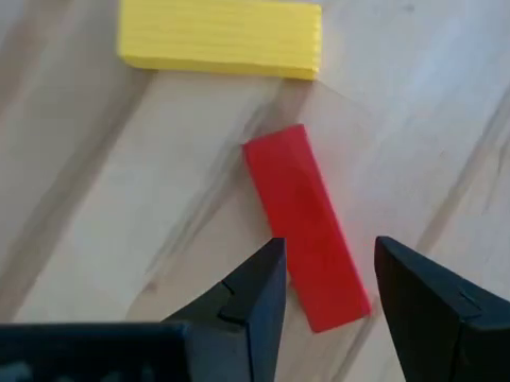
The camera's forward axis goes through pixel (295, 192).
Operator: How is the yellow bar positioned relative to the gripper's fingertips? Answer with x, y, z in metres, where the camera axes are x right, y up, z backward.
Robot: (-0.042, 0.076, -0.018)
